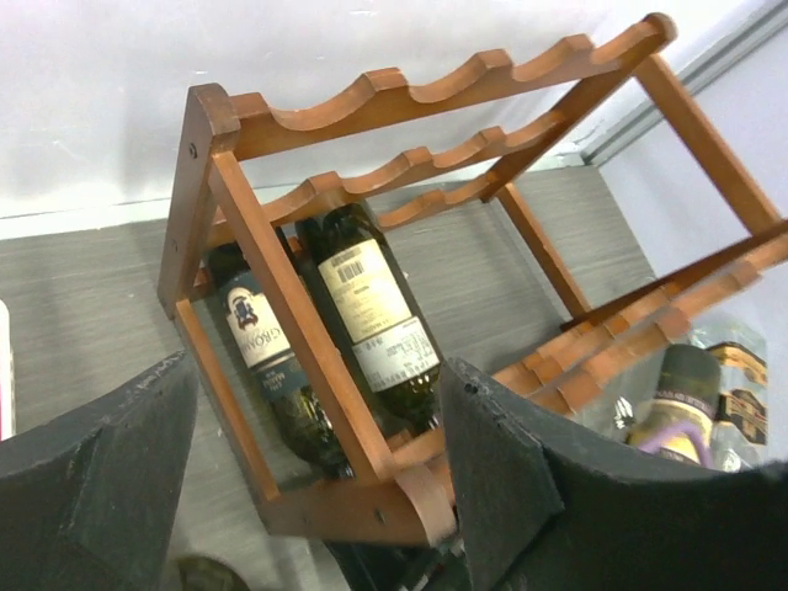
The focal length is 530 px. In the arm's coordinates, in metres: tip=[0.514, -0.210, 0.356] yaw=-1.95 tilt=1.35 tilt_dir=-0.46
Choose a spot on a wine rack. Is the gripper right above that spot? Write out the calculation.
Wine rack: at (388, 505)
Spot straight below the gripper: (186, 494)
Gap right in the image ≈ 0.064 m
Gap up in the image ≈ -0.027 m
Image right, in the arm's axes = (cos(yaw), sin(yaw)) = (cos(-1.95), sin(-1.95)) = (-0.370, -0.929)
Image up, in the arm's axes = (-sin(yaw), cos(yaw)) = (0.929, -0.370)
Move = gap right × image right + gap up × image up = 0.064 × (-0.370, -0.929) + (-0.027) × (0.929, -0.370) = (-0.049, -0.049) m
Goal = tip + move = (0.514, -0.210) + (-0.049, -0.049) = (0.465, -0.259) m
Length of the move = √((-0.049)² + (-0.049)²) = 0.069 m
Lined up (within 0.02 m)? 0.069 ≥ 0.02, so no
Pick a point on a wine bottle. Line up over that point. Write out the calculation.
Wine bottle: at (283, 384)
Spot straight below the gripper: (186, 494)
Gap right in the image ≈ 0.059 m
Gap up in the image ≈ 0.077 m
Image right, in the arm's axes = (cos(yaw), sin(yaw)) = (cos(-1.95), sin(-1.95)) = (-0.370, -0.929)
Image up, in the arm's axes = (-sin(yaw), cos(yaw)) = (0.929, -0.370)
Move = gap right × image right + gap up × image up = 0.059 × (-0.370, -0.929) + 0.077 × (0.929, -0.370) = (0.050, -0.083) m
Goal = tip + move = (0.514, -0.210) + (0.050, -0.083) = (0.564, -0.293) m
Length of the move = √(0.050² + (-0.083)²) = 0.097 m
Lined up to begin with (within 0.02 m)? 0.097 ≥ 0.02, so no
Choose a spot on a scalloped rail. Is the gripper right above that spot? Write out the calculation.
Scalloped rail: at (381, 101)
Spot straight below the gripper: (186, 494)
Gap right in the image ≈ 0.064 m
Gap up in the image ≈ 0.197 m
Image right, in the arm's axes = (cos(yaw), sin(yaw)) = (cos(-1.95), sin(-1.95)) = (-0.370, -0.929)
Image up, in the arm's axes = (-sin(yaw), cos(yaw)) = (0.929, -0.370)
Move = gap right × image right + gap up × image up = 0.064 × (-0.370, -0.929) + 0.197 × (0.929, -0.370) = (0.159, -0.132) m
Goal = tip + move = (0.514, -0.210) + (0.159, -0.132) = (0.673, -0.342) m
Length of the move = √(0.159² + (-0.132)²) = 0.207 m
Lined up (within 0.02 m)? 0.207 ≥ 0.02, so no
